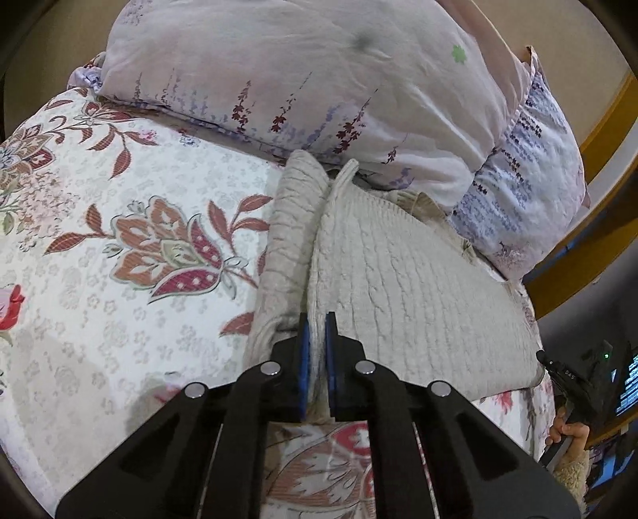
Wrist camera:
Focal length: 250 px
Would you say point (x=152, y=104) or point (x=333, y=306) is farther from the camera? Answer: Point (x=152, y=104).
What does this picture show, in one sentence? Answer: Your black gripper is holding a beige cable-knit garment over a bed with floral bedding and pillows.
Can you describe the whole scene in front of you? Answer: A bed with floral bedding fills most of the view, with pillows in flowery cases at the top and a folded beige knit garment in the middle. Your black gripper reaches in from the bottom, with its jaws at the edge of the knit. At the right, a person's hand holds a black handle beside another black device.
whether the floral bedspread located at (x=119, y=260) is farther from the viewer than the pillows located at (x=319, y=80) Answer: No.
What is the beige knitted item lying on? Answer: It is lying on the floral bedspread.
